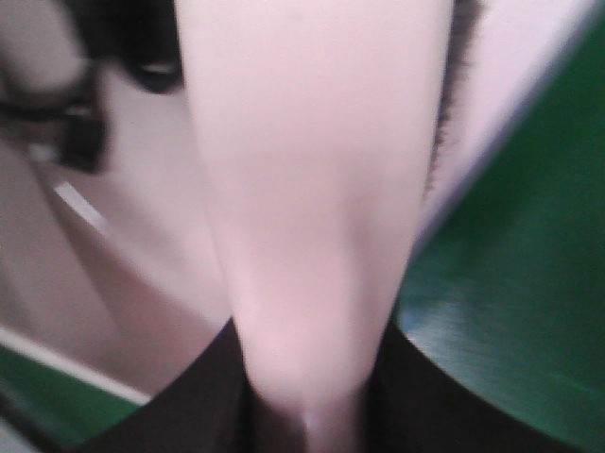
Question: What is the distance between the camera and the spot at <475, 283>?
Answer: It's roughly 6.0 in from the lens.

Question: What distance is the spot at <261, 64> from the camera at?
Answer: I'd estimate 2.9 in.

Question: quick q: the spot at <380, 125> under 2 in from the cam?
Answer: No

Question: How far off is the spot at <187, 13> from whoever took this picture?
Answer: Approximately 2.9 in.

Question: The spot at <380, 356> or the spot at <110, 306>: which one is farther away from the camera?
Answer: The spot at <110, 306> is the more distant one.

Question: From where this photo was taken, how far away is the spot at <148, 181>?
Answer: The depth is 8.0 in.

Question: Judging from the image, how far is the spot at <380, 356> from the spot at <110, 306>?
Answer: approx 6.4 in

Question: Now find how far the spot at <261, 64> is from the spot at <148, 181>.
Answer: They're about 5.7 in apart.

